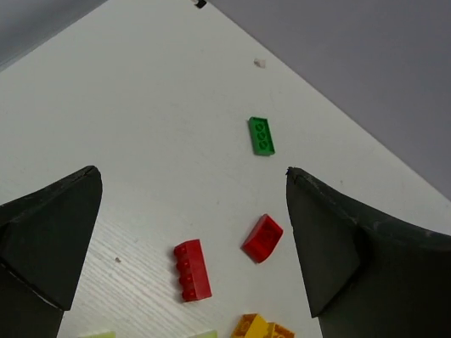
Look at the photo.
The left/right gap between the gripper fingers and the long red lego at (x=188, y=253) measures 0.012 m left.
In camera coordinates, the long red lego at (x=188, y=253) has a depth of 0.376 m.
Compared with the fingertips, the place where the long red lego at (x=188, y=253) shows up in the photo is lower.
